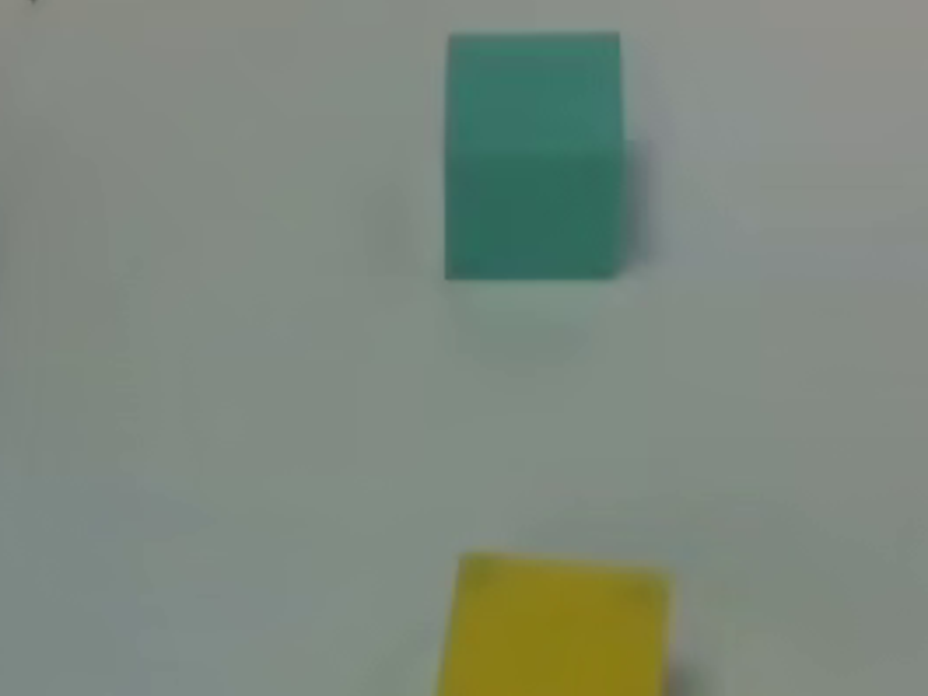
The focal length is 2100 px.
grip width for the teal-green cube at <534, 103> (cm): 3.9
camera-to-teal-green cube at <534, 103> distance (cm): 46.6
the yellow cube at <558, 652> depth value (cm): 37.6
